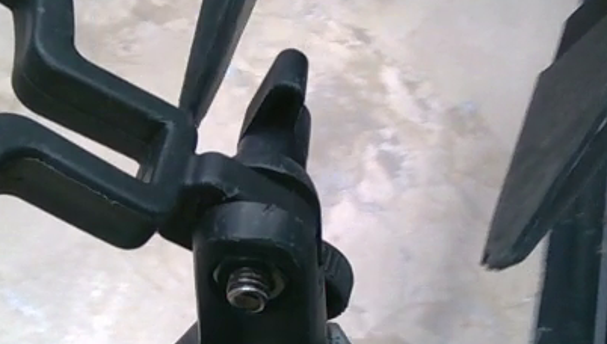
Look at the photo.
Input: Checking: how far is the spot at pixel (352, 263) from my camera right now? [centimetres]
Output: 33.1 centimetres.
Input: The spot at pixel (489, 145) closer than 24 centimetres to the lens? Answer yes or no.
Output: No.
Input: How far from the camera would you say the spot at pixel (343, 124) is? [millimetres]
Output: 395 millimetres.
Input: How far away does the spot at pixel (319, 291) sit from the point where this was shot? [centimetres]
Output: 10.0 centimetres.
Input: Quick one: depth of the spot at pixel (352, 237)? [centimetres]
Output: 34.2 centimetres.
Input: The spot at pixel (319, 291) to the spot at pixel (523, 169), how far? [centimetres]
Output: 7.5 centimetres.
